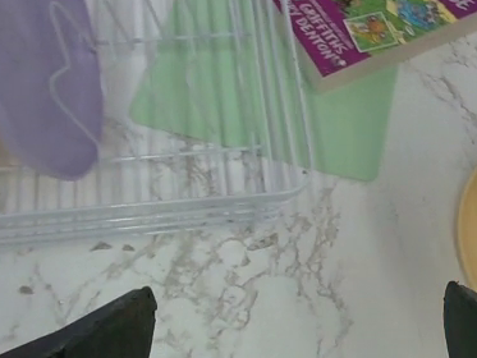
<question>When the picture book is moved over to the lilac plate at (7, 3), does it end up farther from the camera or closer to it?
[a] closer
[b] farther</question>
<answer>[a] closer</answer>
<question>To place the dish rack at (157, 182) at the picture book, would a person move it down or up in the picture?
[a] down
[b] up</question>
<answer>[b] up</answer>
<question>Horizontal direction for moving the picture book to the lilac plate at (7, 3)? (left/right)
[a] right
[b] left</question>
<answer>[b] left</answer>
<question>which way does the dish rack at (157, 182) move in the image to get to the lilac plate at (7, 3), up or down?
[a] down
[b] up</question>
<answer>[b] up</answer>
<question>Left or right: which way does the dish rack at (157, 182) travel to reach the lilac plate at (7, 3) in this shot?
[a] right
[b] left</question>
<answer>[b] left</answer>
